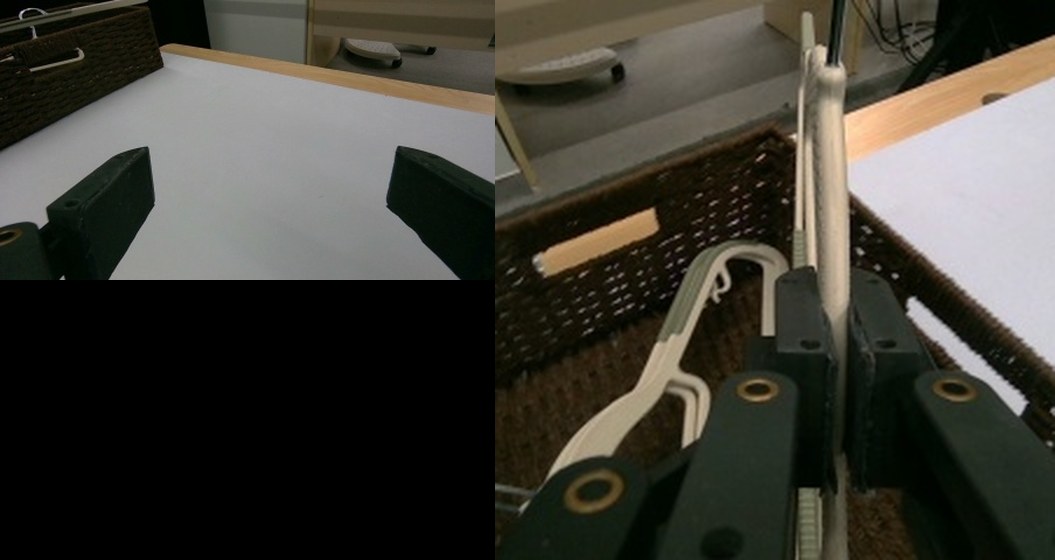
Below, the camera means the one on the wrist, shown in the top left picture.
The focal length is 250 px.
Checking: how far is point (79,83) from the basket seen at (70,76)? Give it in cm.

1.8

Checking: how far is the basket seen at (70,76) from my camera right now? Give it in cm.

41.0

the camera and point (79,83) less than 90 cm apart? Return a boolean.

true

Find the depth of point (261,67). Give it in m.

0.536

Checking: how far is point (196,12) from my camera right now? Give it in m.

1.433

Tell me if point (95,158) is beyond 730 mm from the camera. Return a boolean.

false

